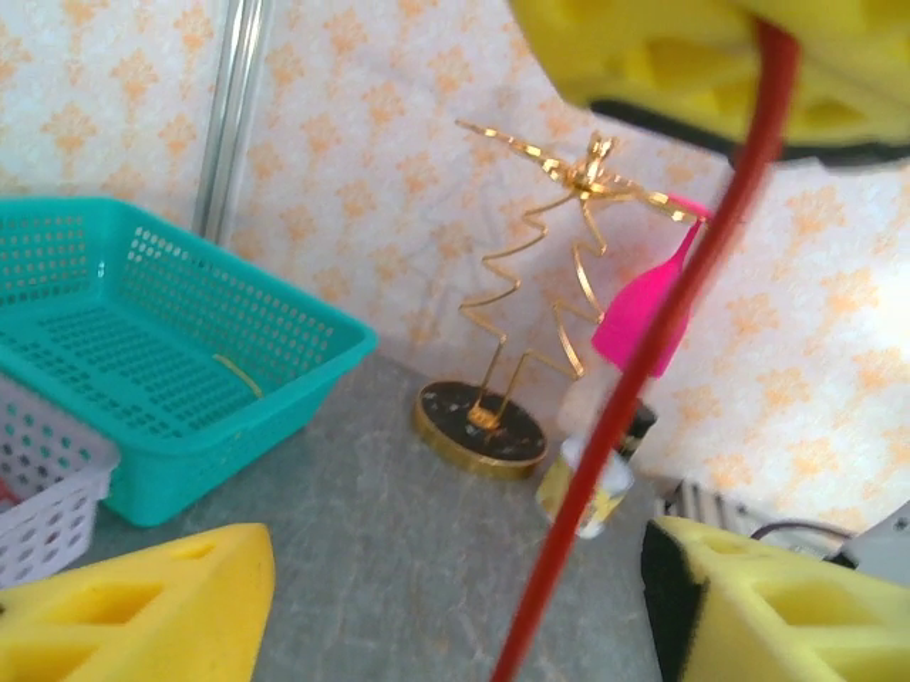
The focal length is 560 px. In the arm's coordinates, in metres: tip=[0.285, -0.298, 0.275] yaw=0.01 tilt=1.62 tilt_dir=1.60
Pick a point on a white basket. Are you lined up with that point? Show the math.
White basket: pixel (59, 465)
Spot straight below the gripper: (455, 549)
Gap right in the picture ≈ -0.183 m
Gap up in the picture ≈ 0.204 m
Picture right, in the arm's axes = (cos(yaw), sin(yaw)) = (cos(0.01), sin(0.01)) = (1.000, 0.010)
Picture up, in the arm's axes = (-sin(yaw), cos(yaw)) = (-0.010, 1.000)
Move = gap right × picture right + gap up × picture up = -0.183 × (1.000, 0.010) + 0.204 × (-0.010, 1.000) = (-0.185, 0.202) m
Target = tip + move = (0.285, -0.298) + (-0.185, 0.202) = (0.100, -0.096) m
Distance to move = √((-0.185)² + 0.202²) = 0.274 m
Lined up (within 0.02 m)? 0.274 ≥ 0.02, so no
